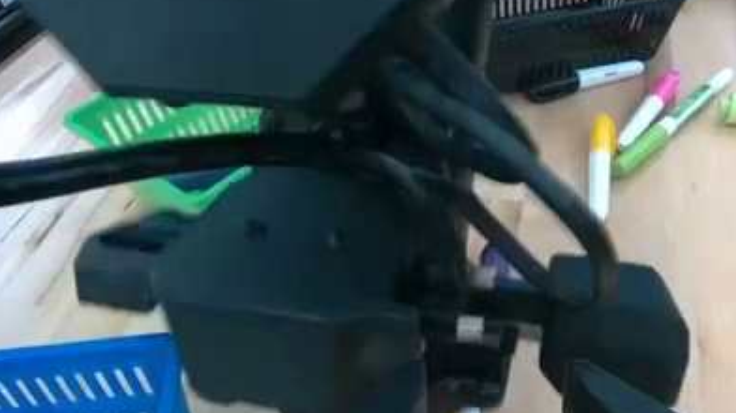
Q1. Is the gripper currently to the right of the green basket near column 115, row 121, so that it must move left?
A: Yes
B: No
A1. A: Yes

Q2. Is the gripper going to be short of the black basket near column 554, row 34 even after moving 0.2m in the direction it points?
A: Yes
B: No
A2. A: Yes

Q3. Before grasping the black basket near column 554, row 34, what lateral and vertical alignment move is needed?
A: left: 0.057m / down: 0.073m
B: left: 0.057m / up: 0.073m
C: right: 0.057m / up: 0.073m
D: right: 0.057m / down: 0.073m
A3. C: right: 0.057m / up: 0.073m

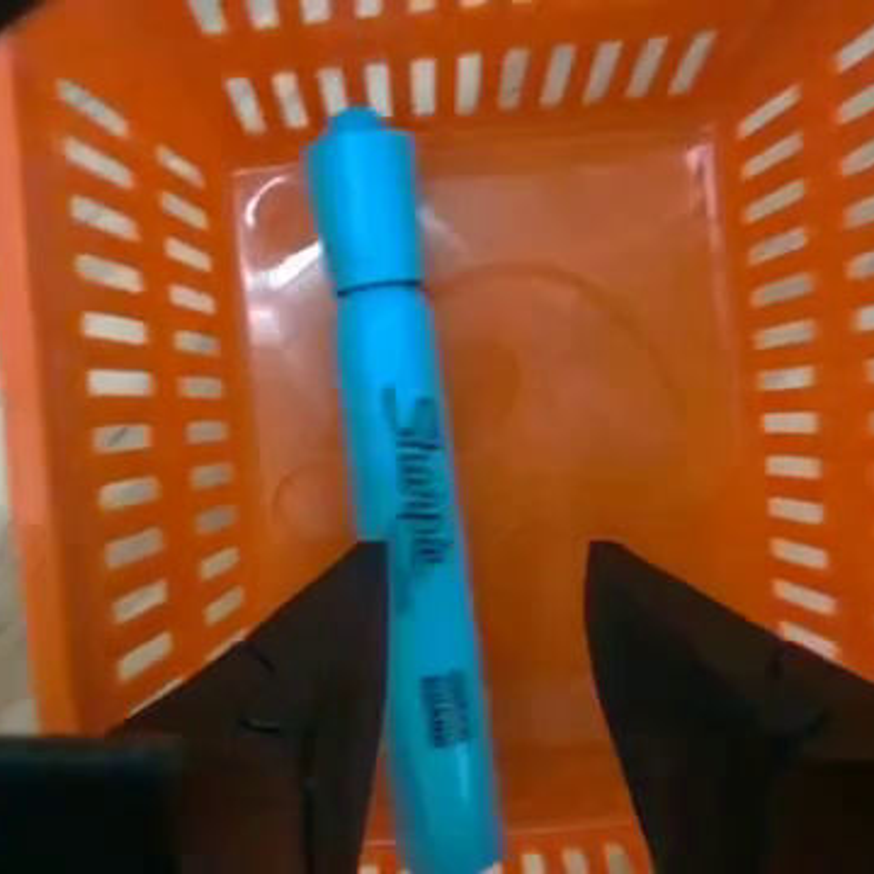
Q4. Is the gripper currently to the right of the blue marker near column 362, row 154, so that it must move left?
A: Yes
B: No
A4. A: Yes

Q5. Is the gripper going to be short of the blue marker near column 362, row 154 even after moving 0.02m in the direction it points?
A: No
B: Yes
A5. B: Yes

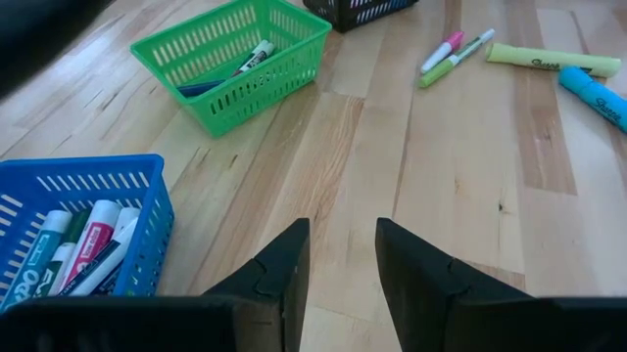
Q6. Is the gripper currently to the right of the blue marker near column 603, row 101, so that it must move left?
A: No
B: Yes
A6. A: No

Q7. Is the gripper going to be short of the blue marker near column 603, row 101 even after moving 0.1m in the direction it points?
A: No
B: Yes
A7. B: Yes

